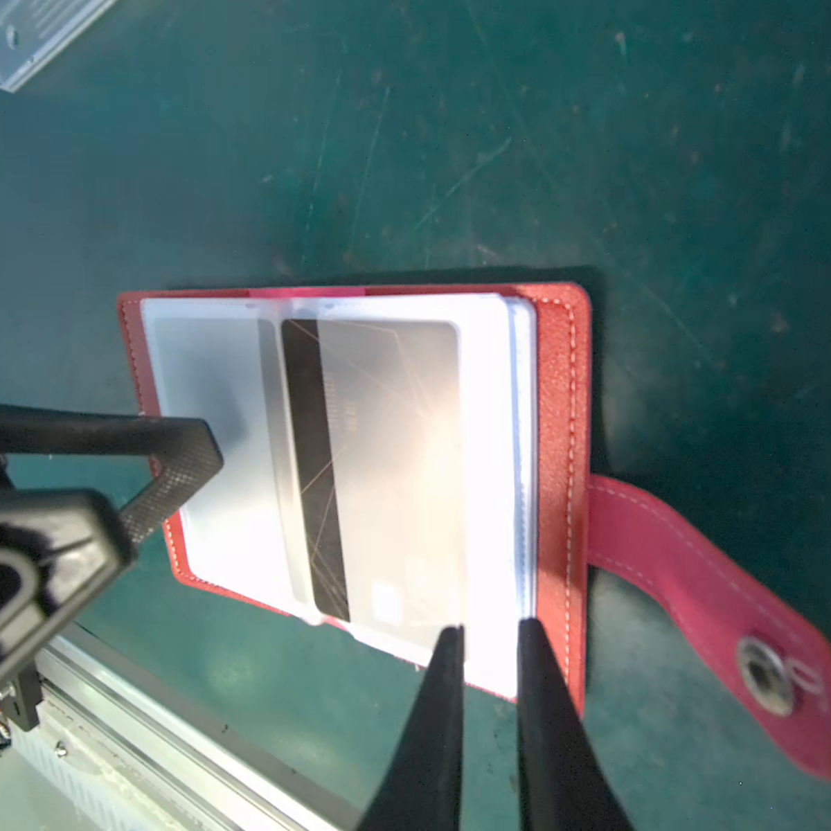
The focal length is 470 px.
If someone denied that the dark credit card at pixel <376, 460> is farther from the camera than the metal rail at pixel <151, 726>, would they be right or wrong?
right
From the middle of the image, which direction, left or right, should a sideways sweep go so that it reaches the border having never met the red card holder at pixel <559, 431>?
left
If we want the dark credit card at pixel <376, 460> and the metal rail at pixel <151, 726> less likely to touch, which way should the metal rail at pixel <151, 726> be nudged sideways in the picture, left or right?
left
Which side of the frame, right or left, would you cut away to lose the dark credit card at pixel <376, 460> while keeping the metal rail at pixel <151, 726>?
right
